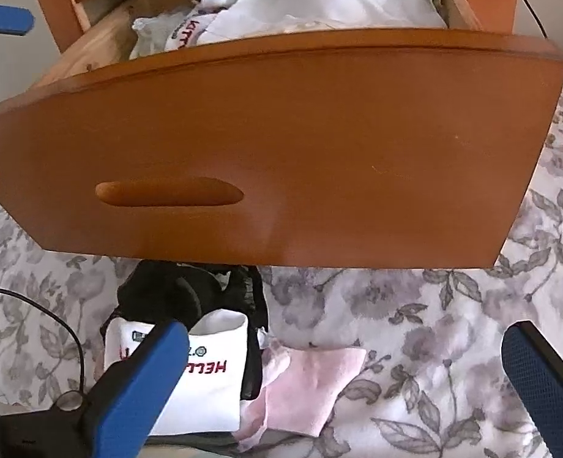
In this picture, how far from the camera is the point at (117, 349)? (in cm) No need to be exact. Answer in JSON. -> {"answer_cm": 23}
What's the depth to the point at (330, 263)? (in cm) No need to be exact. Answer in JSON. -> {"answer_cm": 23}
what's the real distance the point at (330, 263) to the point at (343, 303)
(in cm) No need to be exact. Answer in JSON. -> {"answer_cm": 13}
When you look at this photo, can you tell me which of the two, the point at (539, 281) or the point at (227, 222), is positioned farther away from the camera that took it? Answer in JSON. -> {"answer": "point at (539, 281)"}
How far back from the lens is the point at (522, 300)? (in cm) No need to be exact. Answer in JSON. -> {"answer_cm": 30}
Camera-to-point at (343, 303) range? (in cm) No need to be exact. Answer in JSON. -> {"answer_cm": 34}
